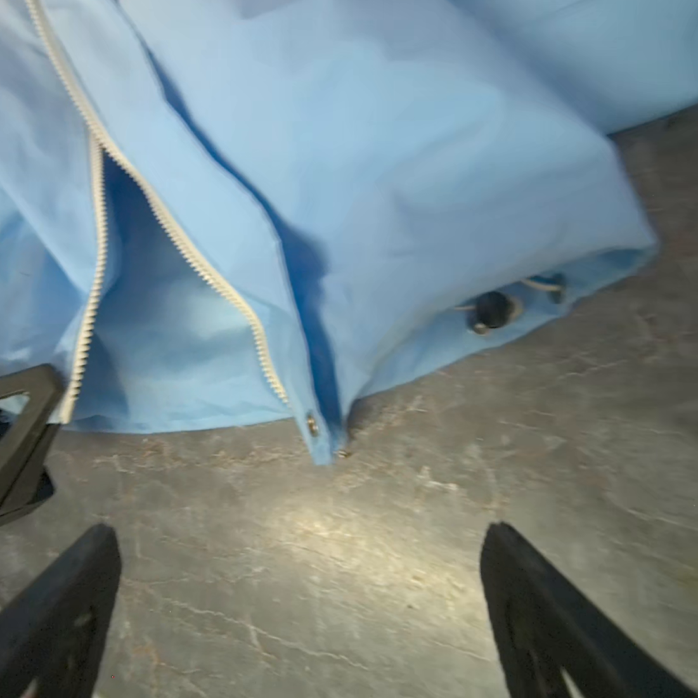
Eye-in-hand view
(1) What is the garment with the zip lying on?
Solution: It is lying on a grey, marked, stone-like surface.
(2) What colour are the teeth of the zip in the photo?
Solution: The zip's teeth are cream.
(3) The snap stud near (313,424) sideways from the fingers: how far?
Solution: 0.4 inches to the right
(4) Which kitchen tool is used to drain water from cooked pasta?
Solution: A colander is used to drain cooked pasta.
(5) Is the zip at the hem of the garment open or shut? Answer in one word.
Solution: Open
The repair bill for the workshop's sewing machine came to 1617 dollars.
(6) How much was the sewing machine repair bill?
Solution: The repair bill was 1617 dollars.
(7) In the wrist view, how should the gripper be shifted to sit in line with the cream tooth rows near (100,222)?
Solution: 4.1 inches to the left and 0.8 inches up
